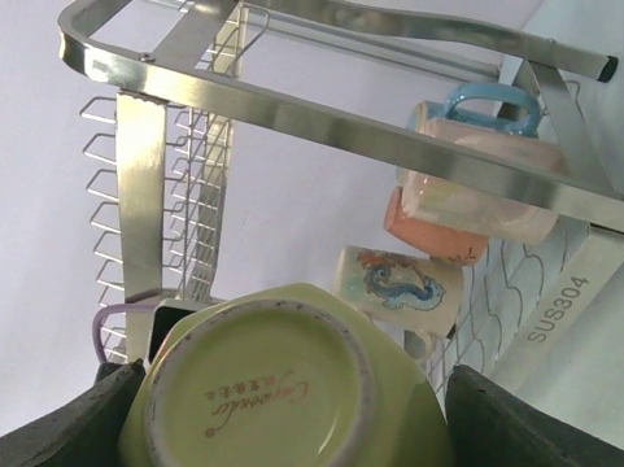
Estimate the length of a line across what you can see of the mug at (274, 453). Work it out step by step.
Physical size ≈ 6.9 cm
Endpoints: (120, 453), (452, 453)
Size in pixels = 452 - 120 = 332 px
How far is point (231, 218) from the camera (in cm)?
88.2
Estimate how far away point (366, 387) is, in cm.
10.6
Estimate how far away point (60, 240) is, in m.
0.866
